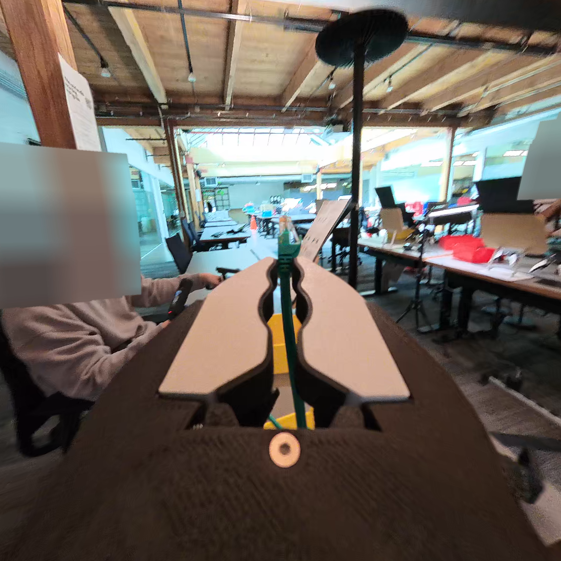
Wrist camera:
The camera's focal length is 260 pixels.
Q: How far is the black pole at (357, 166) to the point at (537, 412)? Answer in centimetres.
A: The distance is about 174.9 cm.
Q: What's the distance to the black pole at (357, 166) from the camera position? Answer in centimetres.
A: Looks like 129.8 cm.
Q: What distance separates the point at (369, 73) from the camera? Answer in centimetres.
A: 441.8 cm, roughly.
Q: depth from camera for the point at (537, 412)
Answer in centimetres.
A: 147.1 cm, roughly.
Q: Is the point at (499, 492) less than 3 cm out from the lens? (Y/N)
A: N.
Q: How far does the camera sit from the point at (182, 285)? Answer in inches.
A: Roughly 45.3 in.
